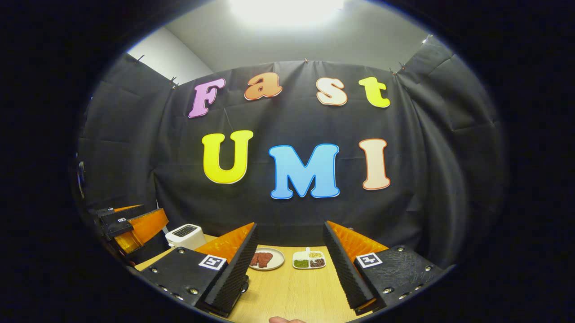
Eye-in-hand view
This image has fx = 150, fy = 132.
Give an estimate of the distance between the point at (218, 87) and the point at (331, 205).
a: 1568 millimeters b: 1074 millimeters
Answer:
b: 1074 millimeters
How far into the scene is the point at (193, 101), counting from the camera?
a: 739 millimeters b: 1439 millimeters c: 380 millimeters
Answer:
a: 739 millimeters
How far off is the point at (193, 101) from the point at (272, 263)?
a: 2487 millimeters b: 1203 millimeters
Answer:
b: 1203 millimeters
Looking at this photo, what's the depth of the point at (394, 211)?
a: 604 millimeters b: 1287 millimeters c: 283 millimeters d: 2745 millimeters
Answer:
a: 604 millimeters
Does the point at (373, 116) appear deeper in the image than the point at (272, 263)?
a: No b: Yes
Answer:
b: Yes
